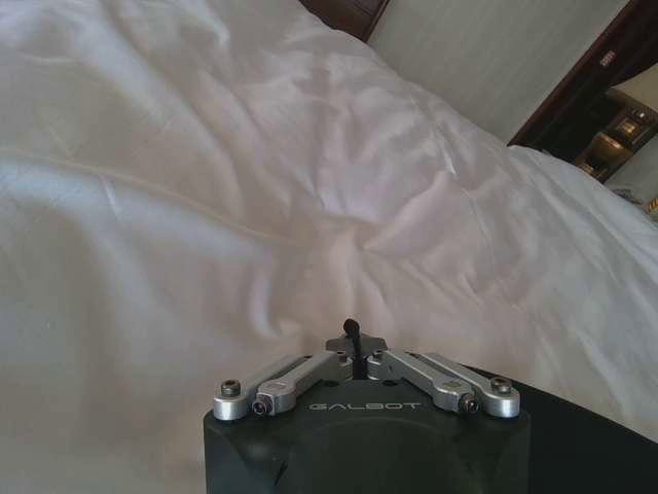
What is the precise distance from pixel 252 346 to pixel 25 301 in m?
0.089

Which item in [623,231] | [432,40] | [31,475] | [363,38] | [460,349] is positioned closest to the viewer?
[31,475]

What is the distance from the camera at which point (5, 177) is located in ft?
0.433

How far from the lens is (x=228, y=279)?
0.194 meters

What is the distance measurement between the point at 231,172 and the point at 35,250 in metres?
0.144

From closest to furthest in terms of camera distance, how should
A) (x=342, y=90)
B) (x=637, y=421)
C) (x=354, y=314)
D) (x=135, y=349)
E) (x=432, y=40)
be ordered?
1. (x=135, y=349)
2. (x=354, y=314)
3. (x=637, y=421)
4. (x=342, y=90)
5. (x=432, y=40)

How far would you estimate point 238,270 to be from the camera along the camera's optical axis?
201 mm

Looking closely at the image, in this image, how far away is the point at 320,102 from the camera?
517 millimetres

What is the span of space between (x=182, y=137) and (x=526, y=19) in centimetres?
354.6

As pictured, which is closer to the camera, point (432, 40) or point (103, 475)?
point (103, 475)

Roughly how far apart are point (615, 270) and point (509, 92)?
306.1cm

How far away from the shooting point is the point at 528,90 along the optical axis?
128.98 inches

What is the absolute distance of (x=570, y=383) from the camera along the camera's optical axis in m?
0.311

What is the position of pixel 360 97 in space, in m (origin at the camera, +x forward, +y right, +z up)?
(0.691, 0.049, 0.266)

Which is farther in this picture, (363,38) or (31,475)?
(363,38)

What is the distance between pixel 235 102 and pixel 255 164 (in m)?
0.091

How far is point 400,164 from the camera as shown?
509mm

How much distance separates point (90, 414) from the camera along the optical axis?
0.114 m

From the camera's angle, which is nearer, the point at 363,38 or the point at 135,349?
the point at 135,349

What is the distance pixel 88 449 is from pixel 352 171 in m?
0.355

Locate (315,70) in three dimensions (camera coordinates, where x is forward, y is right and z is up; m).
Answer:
(0.669, -0.027, 0.302)

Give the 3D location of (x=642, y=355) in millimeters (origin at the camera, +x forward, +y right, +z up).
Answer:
(490, 378, -125)

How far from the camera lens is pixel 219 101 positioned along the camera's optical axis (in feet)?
1.126
